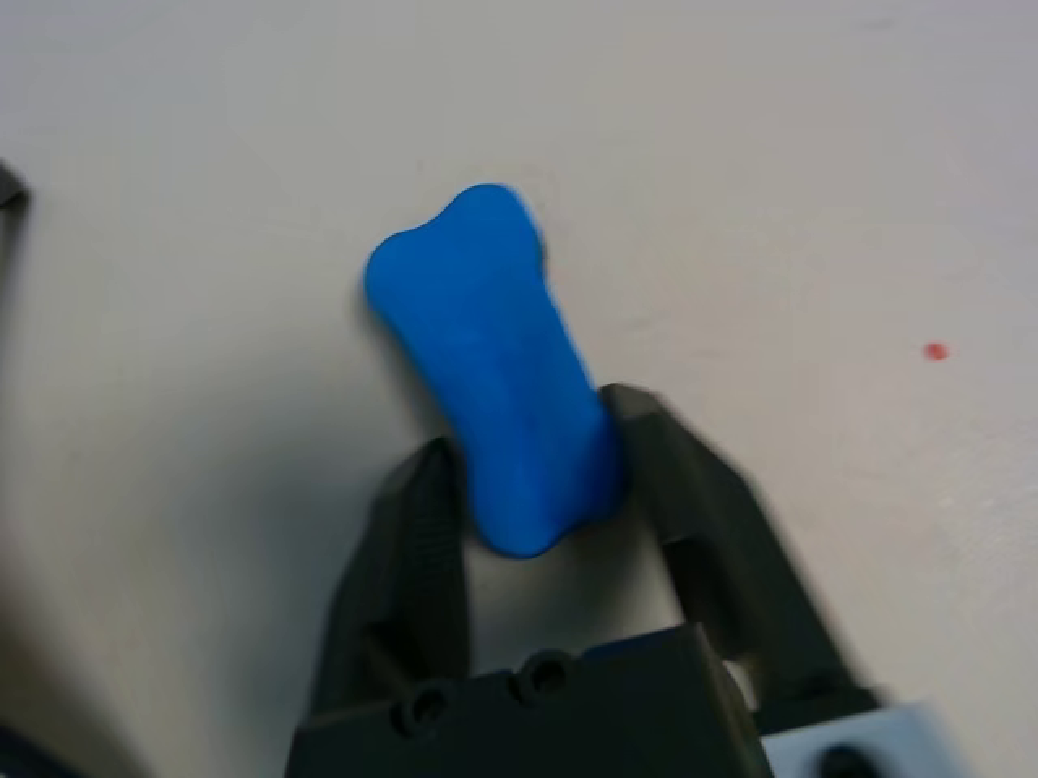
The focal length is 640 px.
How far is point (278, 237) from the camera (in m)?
0.162
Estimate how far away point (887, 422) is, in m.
0.147
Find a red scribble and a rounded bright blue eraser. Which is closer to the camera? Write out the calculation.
Red scribble: pixel (935, 352), depth ~ 14.8 cm
Rounded bright blue eraser: pixel (542, 412), depth ~ 12.6 cm
Depths: 12.6 < 14.8
Closer to the camera: rounded bright blue eraser
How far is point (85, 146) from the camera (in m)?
0.169
